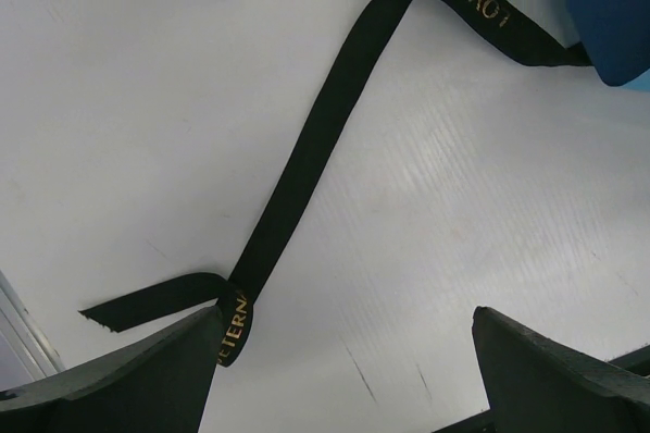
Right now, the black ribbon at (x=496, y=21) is 21.2 centimeters from the gripper tips.
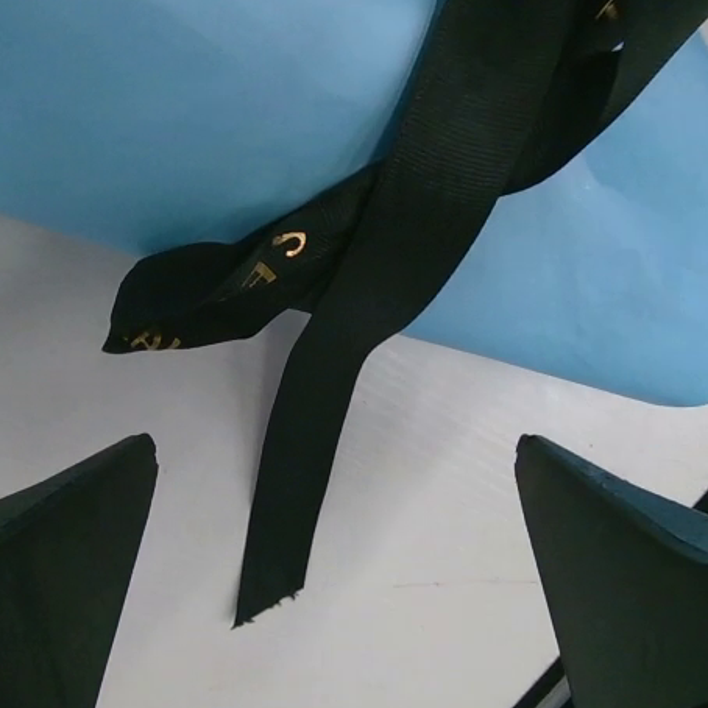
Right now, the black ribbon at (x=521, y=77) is 8.9 centimeters from the gripper tips.
